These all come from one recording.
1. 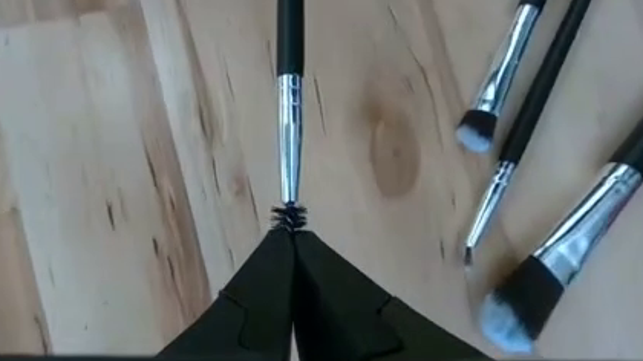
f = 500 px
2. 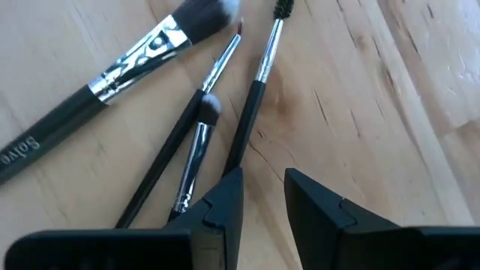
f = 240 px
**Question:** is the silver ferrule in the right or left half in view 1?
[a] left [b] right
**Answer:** [b] right

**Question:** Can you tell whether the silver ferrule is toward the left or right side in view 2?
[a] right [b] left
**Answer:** [b] left

